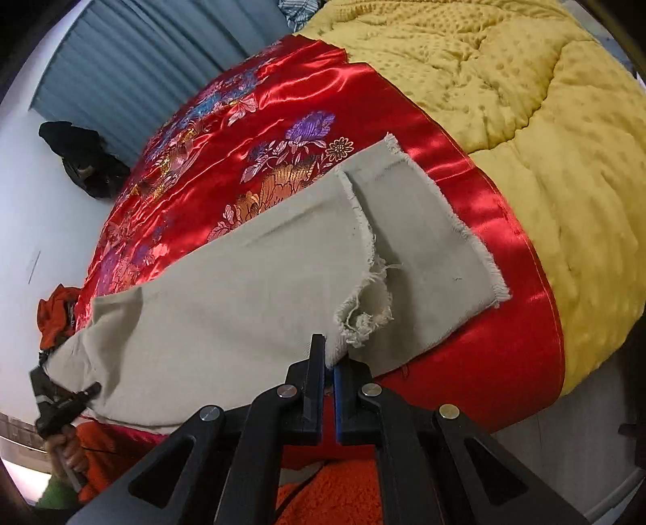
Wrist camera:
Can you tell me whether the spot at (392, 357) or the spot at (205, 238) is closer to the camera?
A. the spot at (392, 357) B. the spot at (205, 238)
A.
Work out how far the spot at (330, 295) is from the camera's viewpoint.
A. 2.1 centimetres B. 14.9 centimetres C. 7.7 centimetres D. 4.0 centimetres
B.
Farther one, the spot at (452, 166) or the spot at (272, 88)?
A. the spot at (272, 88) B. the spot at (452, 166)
A.
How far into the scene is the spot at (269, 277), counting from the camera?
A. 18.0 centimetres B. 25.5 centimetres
A.
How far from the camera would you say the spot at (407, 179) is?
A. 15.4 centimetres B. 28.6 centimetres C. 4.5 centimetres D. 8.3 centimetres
A.
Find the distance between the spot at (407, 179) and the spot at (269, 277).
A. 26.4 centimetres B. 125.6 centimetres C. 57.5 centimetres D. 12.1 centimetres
D.
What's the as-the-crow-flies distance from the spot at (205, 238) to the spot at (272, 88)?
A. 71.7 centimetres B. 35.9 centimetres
B.
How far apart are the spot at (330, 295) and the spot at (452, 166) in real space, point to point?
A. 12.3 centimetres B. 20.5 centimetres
A.
